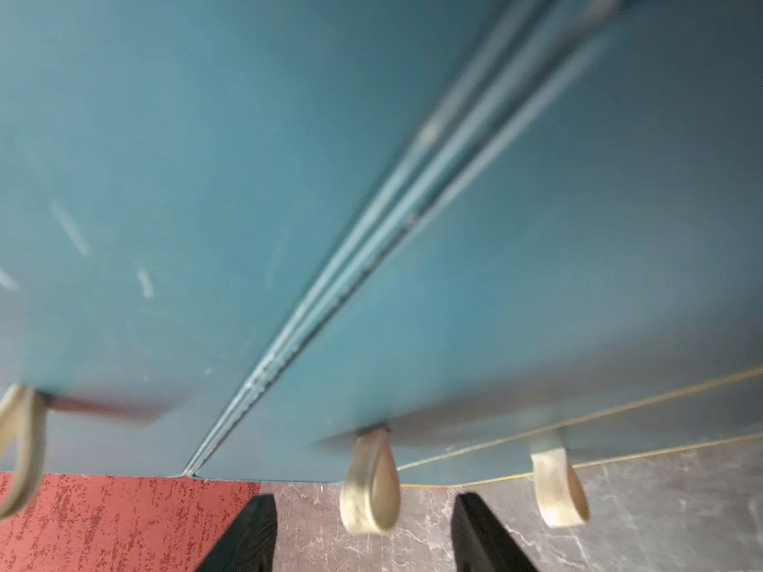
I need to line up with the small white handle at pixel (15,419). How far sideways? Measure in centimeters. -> About 5.9 centimeters left.
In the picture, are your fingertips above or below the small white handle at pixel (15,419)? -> The fingertips appear below the small white handle at pixel (15,419) in the picture.
